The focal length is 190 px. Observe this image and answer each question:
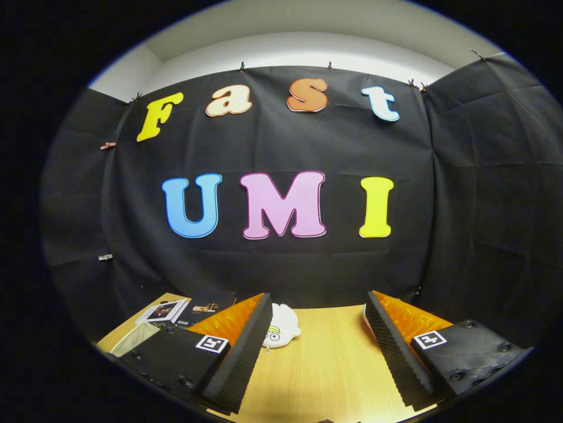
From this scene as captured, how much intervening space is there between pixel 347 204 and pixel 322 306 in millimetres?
573

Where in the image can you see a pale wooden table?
(320,376)

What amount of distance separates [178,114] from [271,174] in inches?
26.62

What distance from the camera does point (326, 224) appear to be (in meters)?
0.798

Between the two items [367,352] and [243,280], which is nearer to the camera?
[367,352]

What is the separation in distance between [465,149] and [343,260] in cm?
85.3

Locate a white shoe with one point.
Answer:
[281,328]

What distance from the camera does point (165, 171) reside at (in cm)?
82.5

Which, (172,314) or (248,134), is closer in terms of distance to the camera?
(172,314)

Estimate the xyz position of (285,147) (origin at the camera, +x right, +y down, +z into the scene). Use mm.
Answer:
(7, -316, 788)

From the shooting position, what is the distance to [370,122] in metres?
0.759

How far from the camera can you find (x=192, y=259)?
84.0cm

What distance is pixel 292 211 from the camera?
804 millimetres

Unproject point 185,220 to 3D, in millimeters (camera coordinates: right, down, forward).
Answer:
(-460, 40, 836)

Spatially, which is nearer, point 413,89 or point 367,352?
point 367,352

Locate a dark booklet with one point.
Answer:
[206,306]

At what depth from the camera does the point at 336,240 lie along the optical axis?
799 millimetres

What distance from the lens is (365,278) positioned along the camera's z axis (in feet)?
2.621

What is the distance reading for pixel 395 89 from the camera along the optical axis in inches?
28.85

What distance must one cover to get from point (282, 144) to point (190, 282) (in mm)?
870
